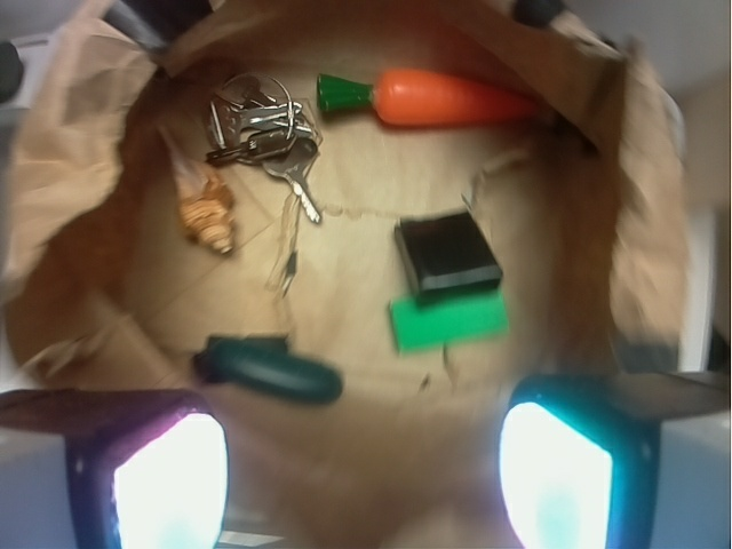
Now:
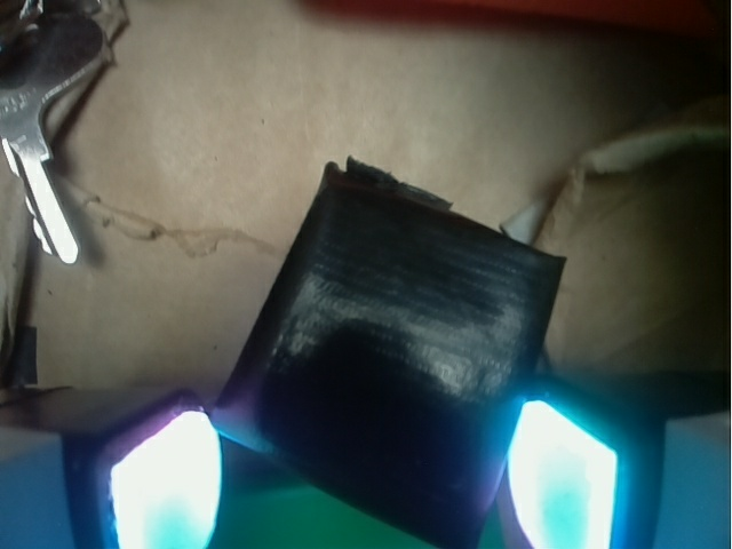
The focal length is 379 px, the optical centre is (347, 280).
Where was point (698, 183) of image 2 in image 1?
[534, 171]
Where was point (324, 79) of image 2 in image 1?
[393, 153]
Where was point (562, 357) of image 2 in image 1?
[491, 241]
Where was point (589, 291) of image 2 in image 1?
[497, 215]
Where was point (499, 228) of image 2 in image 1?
[460, 197]
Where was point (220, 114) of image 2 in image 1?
[358, 169]
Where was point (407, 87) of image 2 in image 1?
[422, 153]
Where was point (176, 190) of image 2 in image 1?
[346, 196]
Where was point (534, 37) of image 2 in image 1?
[464, 129]
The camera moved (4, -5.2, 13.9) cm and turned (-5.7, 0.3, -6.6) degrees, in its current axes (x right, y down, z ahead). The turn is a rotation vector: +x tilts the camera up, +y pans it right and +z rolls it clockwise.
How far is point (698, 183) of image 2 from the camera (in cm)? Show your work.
Same point in image 1: (534, 171)
Lens distortion: too large to triangulate
Depth by eye ≈ 7.6 cm
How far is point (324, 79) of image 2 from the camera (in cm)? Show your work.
Same point in image 1: (393, 153)
Lens distortion: small
Without the rotation = (393, 153) rotated by (5.7, -0.3, 6.6) degrees = (410, 116)
Disparity in x = 410 - 324 = 86 px
Pixels from centre = 410 - 347 = 63 px
Depth = (focal length * move right - pixels from centre * move ahead) / disparity = (379 * 4 - 63 * 13.9) / 86 = (1516 - 875.7) / 86 = 640.3 / 86 = 7.4 cm
